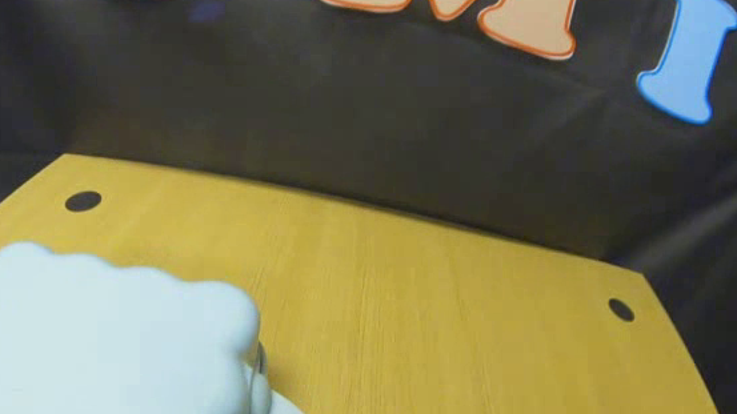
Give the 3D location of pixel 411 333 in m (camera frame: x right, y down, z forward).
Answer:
(0.048, 0.159, 0.454)

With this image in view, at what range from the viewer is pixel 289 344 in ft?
1.320

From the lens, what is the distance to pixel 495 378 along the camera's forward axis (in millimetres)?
419

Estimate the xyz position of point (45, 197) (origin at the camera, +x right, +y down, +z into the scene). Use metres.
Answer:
(-0.477, -0.048, 0.508)

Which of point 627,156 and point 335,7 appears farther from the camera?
point 627,156

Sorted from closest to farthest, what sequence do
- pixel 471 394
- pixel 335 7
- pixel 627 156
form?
pixel 471 394 < pixel 335 7 < pixel 627 156

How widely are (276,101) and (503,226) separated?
416 mm

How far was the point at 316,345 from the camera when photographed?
1.339 ft

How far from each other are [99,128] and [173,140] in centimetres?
13.6

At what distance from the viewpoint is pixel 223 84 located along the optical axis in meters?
0.537

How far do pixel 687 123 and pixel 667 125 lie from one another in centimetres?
4.5

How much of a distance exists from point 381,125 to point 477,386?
0.400m

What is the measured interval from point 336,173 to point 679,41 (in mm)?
592

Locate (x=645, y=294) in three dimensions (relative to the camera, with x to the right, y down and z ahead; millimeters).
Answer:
(535, 162, 682)

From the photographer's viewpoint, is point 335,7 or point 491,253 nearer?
point 335,7

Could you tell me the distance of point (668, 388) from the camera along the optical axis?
1.520 feet

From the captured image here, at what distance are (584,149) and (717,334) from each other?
659 mm

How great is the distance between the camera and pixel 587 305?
593 millimetres

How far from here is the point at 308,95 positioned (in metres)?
0.553

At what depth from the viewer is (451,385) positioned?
0.399 m

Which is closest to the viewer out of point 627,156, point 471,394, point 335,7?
point 471,394

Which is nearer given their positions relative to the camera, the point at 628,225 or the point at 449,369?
the point at 449,369

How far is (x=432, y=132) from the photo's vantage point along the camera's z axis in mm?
589
